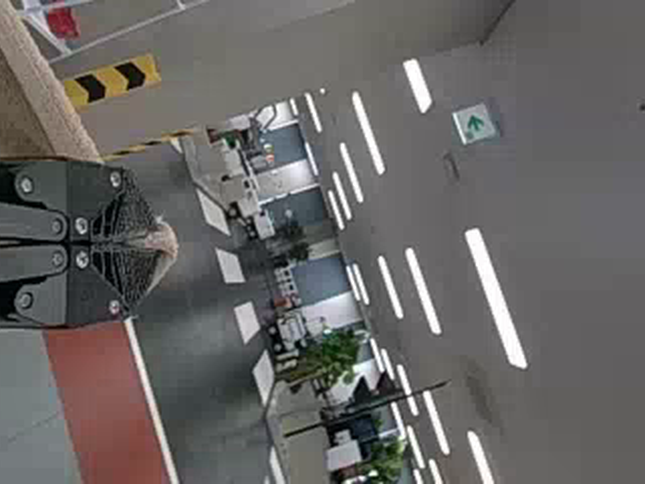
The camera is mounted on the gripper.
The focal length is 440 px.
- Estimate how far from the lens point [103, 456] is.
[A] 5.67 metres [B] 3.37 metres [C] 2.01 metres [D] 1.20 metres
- [C]
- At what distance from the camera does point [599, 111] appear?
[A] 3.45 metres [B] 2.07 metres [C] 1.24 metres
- [B]
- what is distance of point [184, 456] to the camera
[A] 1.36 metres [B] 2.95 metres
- [B]
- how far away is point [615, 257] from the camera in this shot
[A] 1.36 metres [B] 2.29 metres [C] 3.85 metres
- [B]
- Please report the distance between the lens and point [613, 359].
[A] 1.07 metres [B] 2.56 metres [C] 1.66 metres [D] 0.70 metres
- [B]
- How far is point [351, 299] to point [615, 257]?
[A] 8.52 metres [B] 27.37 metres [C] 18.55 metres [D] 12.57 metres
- [A]
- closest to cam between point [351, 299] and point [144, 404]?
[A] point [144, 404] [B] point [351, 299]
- [A]
